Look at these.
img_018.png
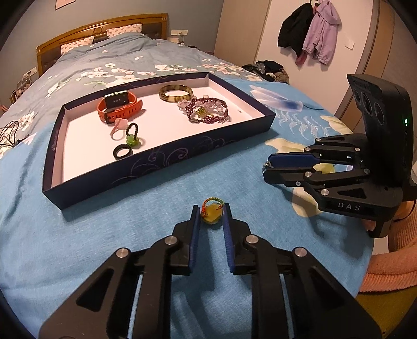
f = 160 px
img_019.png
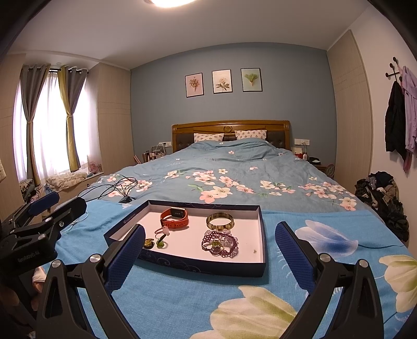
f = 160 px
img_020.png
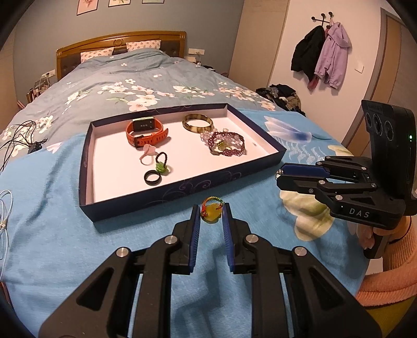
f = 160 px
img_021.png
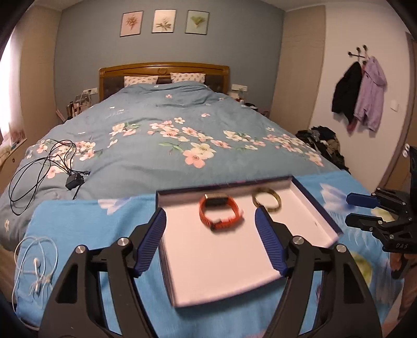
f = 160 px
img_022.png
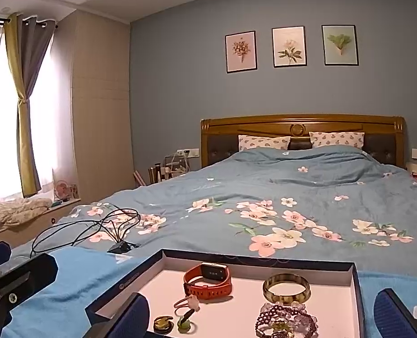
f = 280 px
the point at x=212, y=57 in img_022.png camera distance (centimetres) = 258.3
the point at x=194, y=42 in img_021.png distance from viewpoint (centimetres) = 165.7
